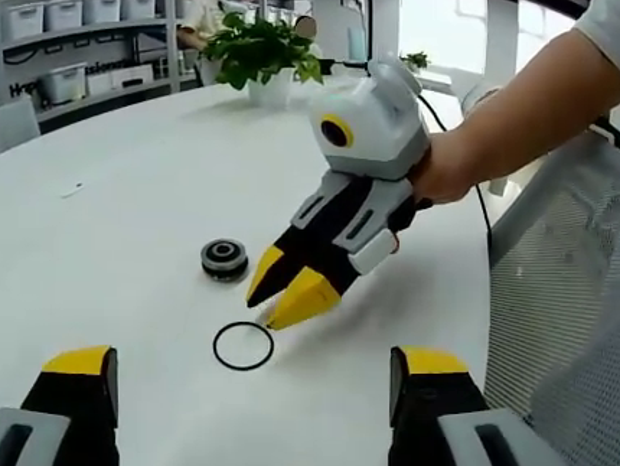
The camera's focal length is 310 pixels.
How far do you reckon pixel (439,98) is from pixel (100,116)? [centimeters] 155.4
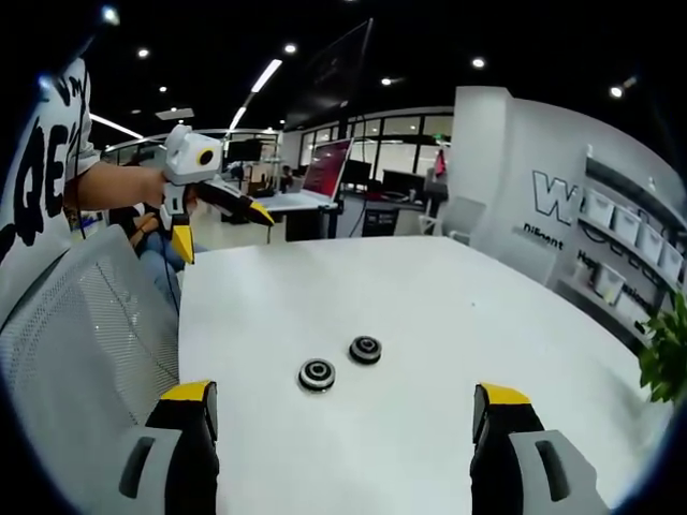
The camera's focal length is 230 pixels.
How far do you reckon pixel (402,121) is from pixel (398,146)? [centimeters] 51.7
